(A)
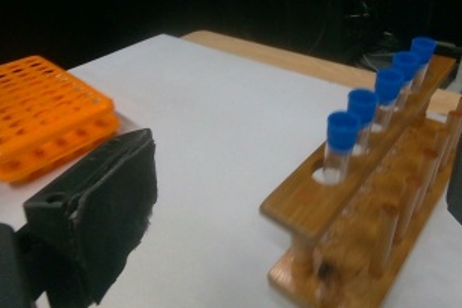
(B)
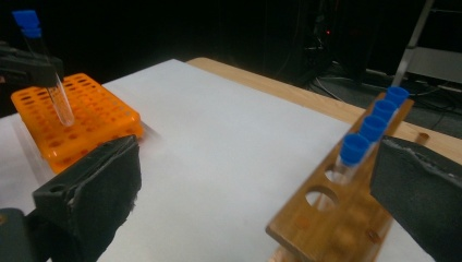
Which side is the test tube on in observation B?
Left
